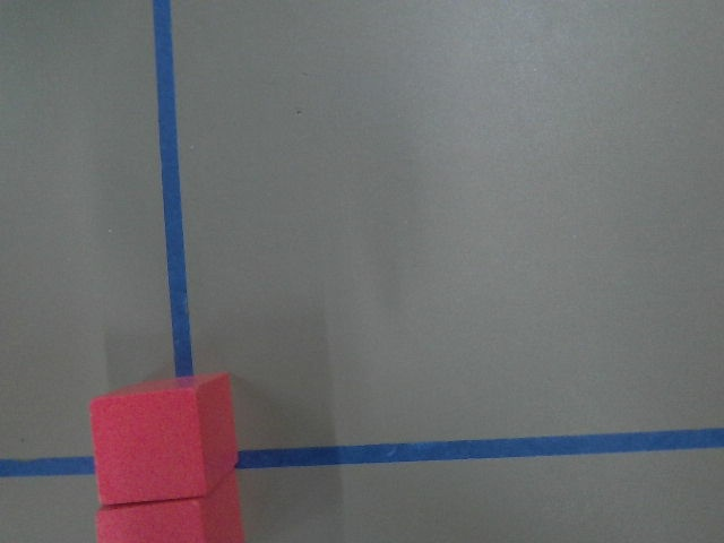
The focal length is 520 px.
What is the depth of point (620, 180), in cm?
27.5
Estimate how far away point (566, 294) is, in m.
0.28
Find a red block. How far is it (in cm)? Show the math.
Location: (164, 436)
Edge pixels: (94, 448), (234, 432)
Size in the image = sqrt((234 - 94)^2 + (448 - 432)^2) = 141 px
True size ≈ 6.7 cm
Distance from the camera = focal length * true size / size in the image = 520 * 6.7 / 141 = 24.7 cm
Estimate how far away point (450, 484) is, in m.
0.28
